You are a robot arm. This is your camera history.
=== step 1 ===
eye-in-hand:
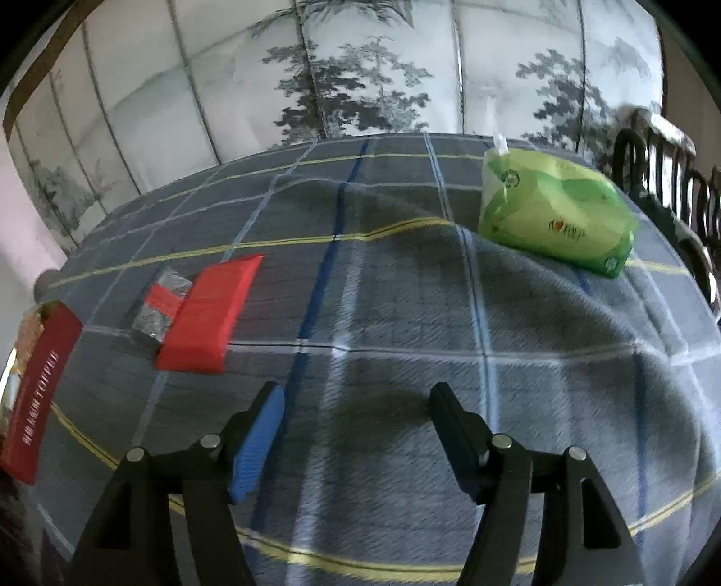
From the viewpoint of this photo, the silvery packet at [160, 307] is 6.6 inches away.
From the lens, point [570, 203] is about 5.8 inches away.
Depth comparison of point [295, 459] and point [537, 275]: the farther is point [537, 275].
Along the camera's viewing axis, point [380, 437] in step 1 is 4.7 inches out.
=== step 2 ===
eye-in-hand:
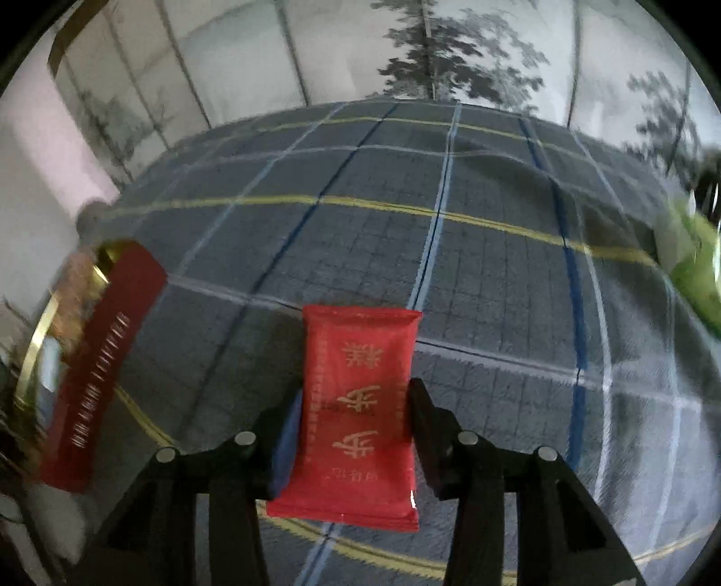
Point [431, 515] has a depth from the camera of 3.9 inches.
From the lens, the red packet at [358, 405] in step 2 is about 4.2 inches away.
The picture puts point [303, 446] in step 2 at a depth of 4.0 inches.
